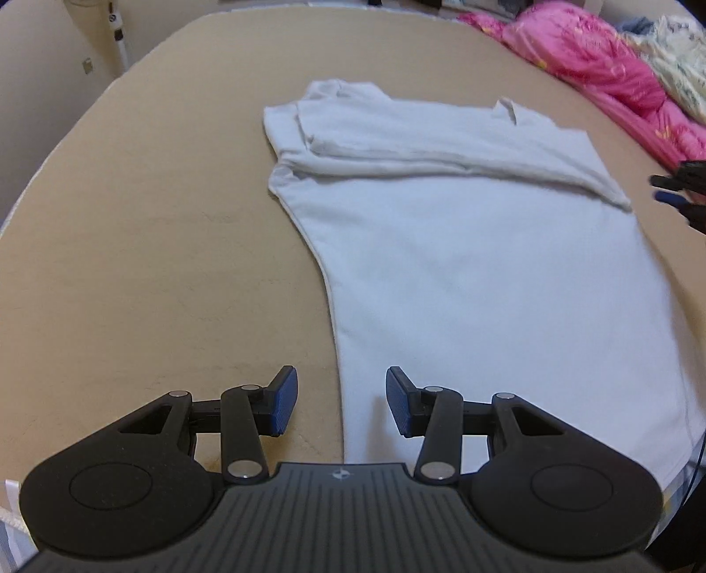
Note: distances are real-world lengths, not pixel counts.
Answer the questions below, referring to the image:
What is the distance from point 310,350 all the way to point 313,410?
0.127 feet

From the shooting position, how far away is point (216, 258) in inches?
9.29

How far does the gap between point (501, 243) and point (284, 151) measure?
217mm

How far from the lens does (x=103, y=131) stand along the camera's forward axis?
33.8 cm

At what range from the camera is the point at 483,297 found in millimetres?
234

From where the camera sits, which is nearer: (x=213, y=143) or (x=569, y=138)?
(x=213, y=143)

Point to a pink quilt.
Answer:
(609, 75)

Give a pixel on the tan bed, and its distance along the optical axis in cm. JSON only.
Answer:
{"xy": [155, 229], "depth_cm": 24.6}

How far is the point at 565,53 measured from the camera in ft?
2.20

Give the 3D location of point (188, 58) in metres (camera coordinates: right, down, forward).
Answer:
(-0.344, -0.511, 0.503)

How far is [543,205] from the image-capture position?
0.30 meters

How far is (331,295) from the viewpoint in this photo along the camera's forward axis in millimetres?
219

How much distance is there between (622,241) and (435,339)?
0.992ft

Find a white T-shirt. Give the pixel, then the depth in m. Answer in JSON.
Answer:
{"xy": [463, 247], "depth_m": 0.258}

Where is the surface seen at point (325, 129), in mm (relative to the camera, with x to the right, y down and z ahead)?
(-24, -171, 305)

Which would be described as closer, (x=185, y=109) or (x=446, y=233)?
(x=446, y=233)

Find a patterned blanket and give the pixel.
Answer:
(680, 57)

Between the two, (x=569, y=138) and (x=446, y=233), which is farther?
(x=569, y=138)

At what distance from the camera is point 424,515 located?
0.05 m

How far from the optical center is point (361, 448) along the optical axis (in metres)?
0.17

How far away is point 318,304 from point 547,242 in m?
0.23
